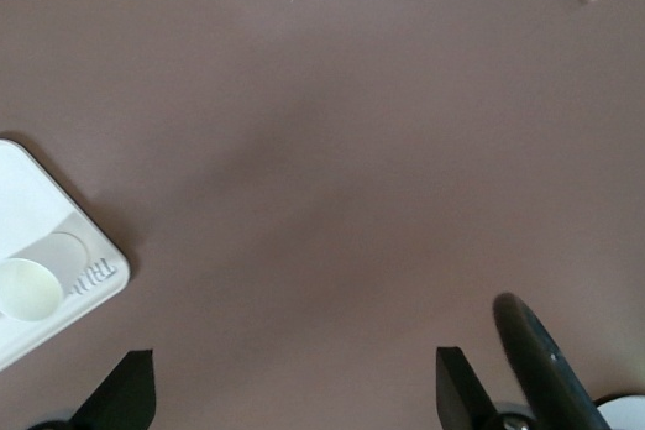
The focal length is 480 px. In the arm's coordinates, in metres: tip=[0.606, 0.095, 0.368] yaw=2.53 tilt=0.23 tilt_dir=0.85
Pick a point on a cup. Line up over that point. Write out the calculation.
Cup: at (29, 284)
Where the gripper would land: (320, 121)
Offset right in the image ≈ -0.303 m
Offset up in the image ≈ -0.154 m
Image right, in the arm's axes = (cos(yaw), sin(yaw)) = (cos(2.53), sin(2.53)) = (-0.819, 0.574)
Image up, in the arm's axes = (-sin(yaw), cos(yaw)) = (-0.574, -0.819)
Move = offset right · image right + offset up · image up = -0.303 · (-0.819, 0.574) + (-0.154) · (-0.574, -0.819) = (0.337, -0.048) m
Goal = tip + move = (0.606, 0.095) + (0.337, -0.048) = (0.943, 0.047) m
Length of the move = √(0.337² + (-0.048)²) = 0.340 m
Lined up to begin with (within 0.02 m)? 0.340 ≥ 0.02, so no
